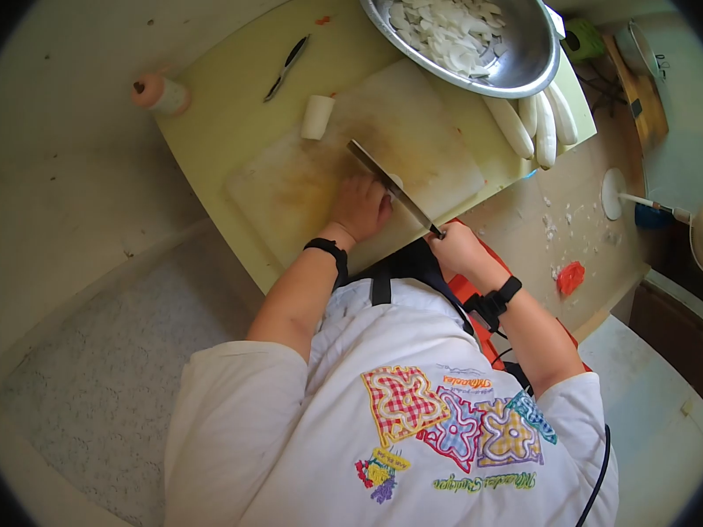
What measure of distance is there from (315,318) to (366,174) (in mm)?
243

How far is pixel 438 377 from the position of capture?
0.783 feet

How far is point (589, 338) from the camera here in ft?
5.598

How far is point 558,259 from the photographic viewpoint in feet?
4.951

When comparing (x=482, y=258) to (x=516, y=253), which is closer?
(x=482, y=258)

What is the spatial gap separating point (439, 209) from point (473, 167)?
0.115 metres

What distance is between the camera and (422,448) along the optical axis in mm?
163

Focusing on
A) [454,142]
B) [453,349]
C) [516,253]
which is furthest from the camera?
[516,253]

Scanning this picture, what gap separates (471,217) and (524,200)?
1.375 feet

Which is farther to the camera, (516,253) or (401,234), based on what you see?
(516,253)

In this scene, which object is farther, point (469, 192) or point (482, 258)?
point (469, 192)

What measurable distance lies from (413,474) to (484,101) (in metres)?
0.606

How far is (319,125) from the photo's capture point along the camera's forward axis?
0.437 m

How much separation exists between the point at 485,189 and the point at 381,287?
0.311 metres

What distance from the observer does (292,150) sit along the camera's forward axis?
0.458 meters

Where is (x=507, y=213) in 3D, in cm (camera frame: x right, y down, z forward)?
(89.7, -28.8, 134.0)

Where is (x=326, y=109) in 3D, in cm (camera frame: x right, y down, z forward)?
(-4.5, -27.6, 42.5)

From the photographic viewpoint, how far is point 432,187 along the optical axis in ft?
1.613

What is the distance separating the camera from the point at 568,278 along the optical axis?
1.527 meters

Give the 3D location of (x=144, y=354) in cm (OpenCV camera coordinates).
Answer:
(-48.8, 21.4, 47.0)

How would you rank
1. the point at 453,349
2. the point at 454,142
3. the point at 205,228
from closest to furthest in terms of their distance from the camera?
the point at 453,349
the point at 454,142
the point at 205,228

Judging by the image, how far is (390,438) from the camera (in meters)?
0.168

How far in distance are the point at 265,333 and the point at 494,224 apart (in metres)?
1.409
